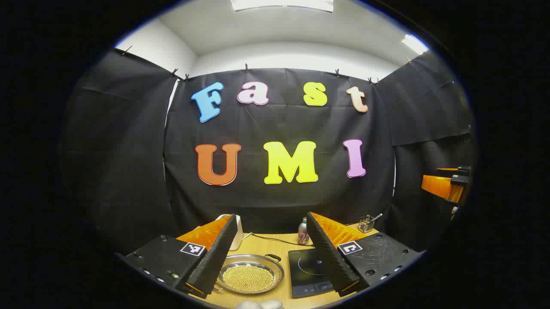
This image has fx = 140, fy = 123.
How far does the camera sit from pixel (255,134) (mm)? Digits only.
845
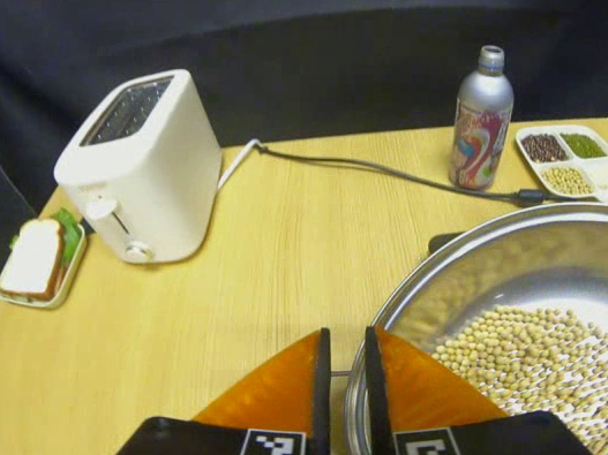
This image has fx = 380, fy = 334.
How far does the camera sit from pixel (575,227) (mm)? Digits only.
198
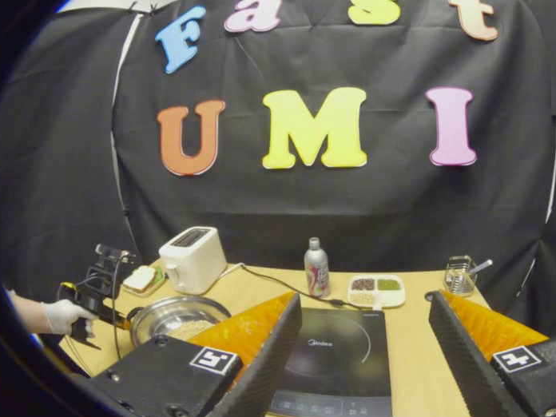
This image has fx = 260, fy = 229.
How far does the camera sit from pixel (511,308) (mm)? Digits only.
759
